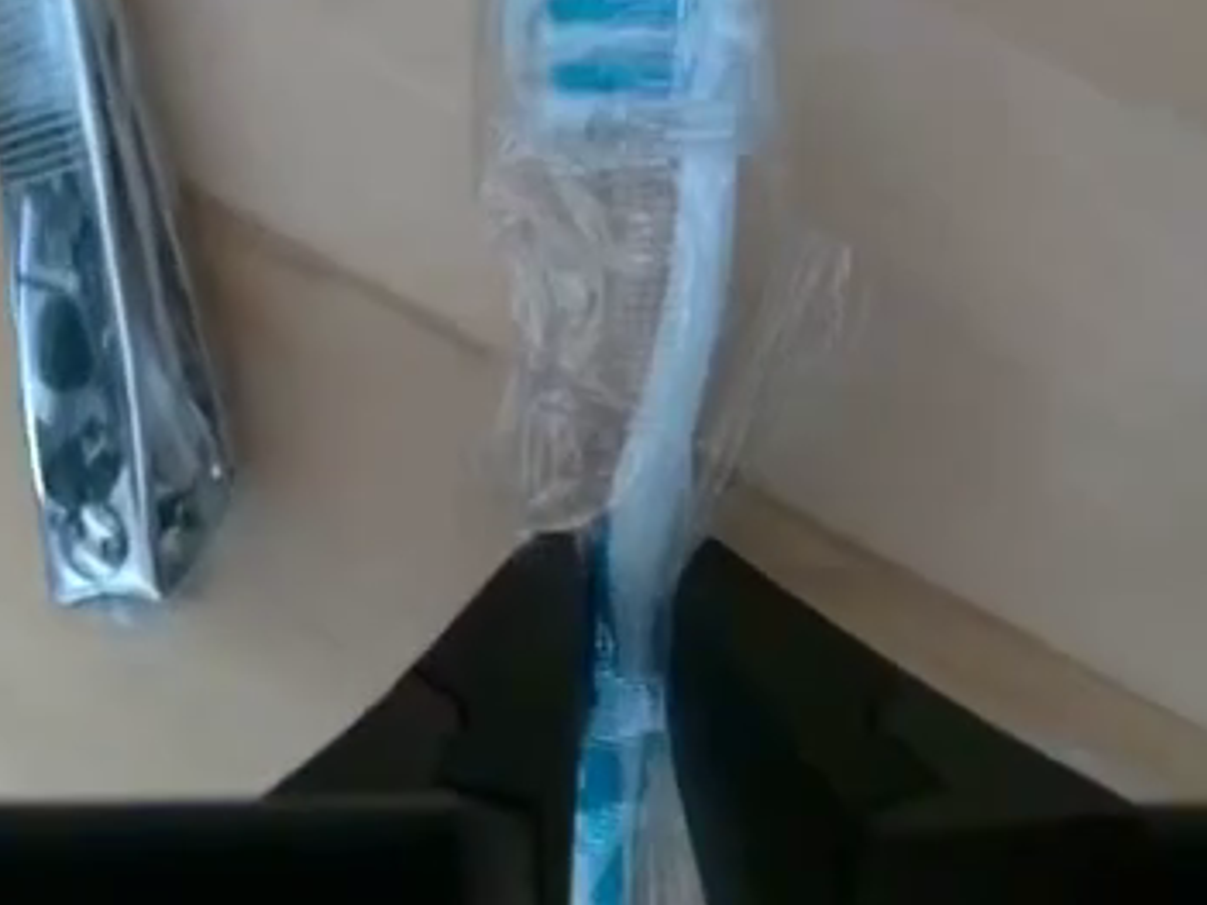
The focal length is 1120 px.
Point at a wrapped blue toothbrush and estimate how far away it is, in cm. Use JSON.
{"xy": [617, 184], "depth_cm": 10.1}
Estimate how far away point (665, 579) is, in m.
0.10
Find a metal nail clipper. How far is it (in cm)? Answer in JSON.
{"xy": [84, 252], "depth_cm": 10.7}
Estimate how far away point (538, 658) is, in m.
0.08
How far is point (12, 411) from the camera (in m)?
0.12
